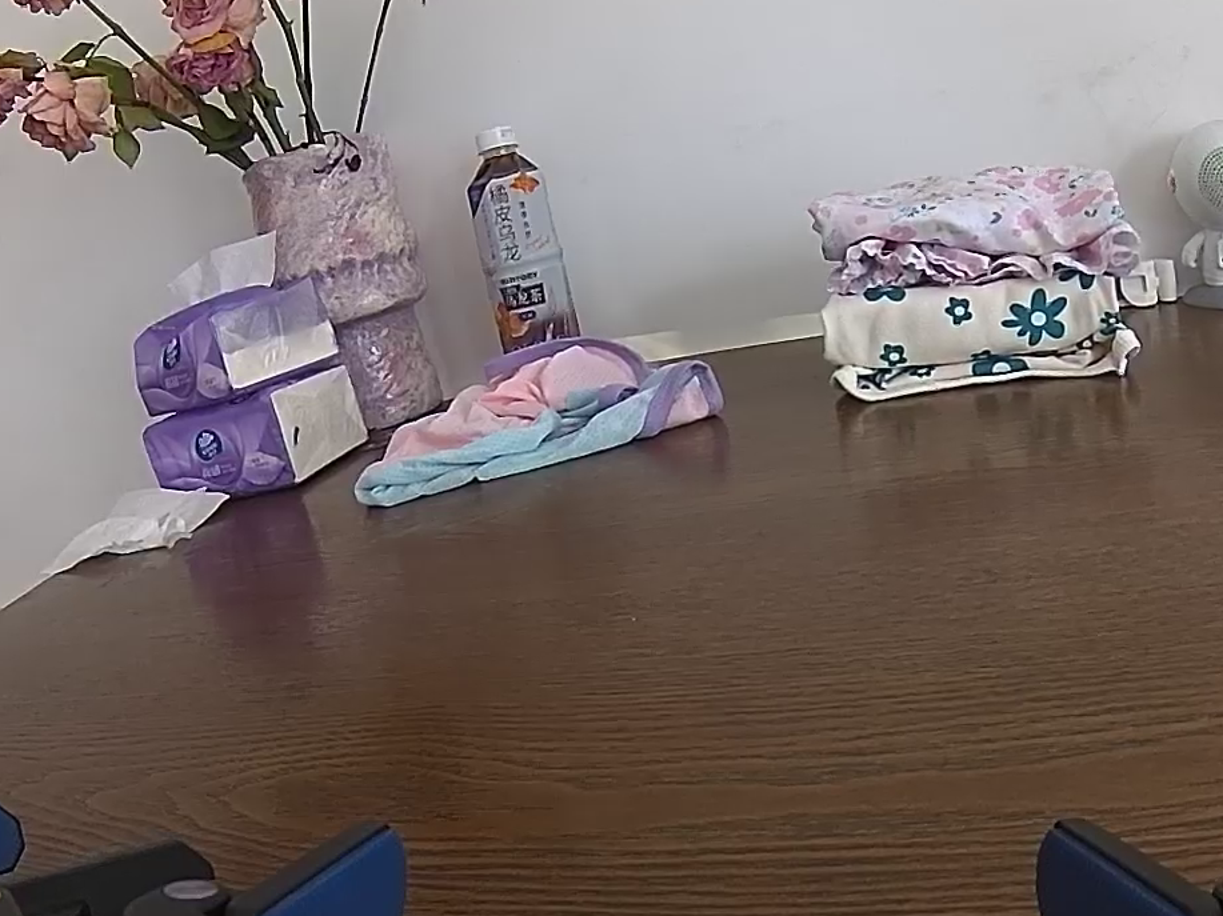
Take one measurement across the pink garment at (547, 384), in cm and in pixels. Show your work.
True size ~ 16.9 cm
Edge pixels: (392, 435), (632, 357)
Apparent size = sqrt((632 - 392)**2 + (435 - 357)**2) = 252 px
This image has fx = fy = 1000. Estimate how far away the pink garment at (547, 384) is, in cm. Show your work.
Depth = focal length * true size / apparent size = 1000 * 16.9 / 252 = 67.1 cm
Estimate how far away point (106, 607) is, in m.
0.499
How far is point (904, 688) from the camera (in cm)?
26.3
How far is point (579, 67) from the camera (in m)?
0.709
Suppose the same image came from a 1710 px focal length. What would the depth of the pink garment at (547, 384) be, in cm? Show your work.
Depth = focal length * true size / apparent size = 1710 * 16.9 / 252 = 114.7 cm
